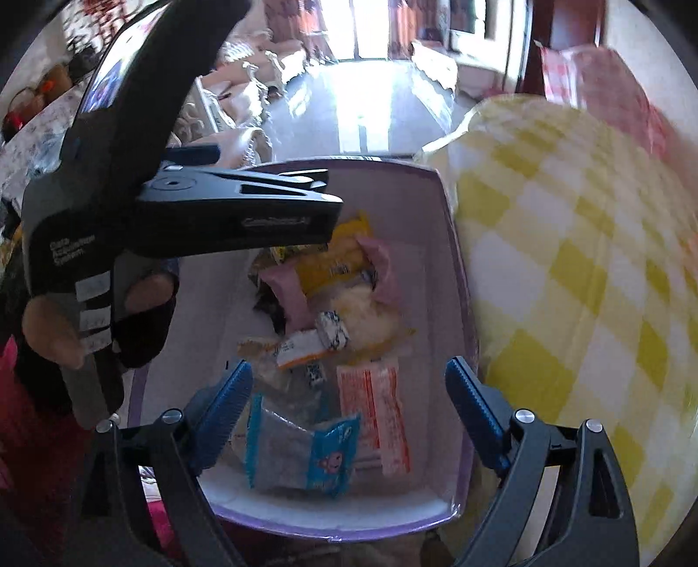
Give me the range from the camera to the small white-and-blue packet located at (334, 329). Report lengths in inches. 9.5 in
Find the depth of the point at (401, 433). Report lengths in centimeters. 19.2 cm
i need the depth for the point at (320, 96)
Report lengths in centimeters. 243.9 cm
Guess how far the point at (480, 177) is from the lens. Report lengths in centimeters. 22.7 cm
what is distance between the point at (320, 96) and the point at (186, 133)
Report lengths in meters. 1.830 m
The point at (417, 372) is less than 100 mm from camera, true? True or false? False
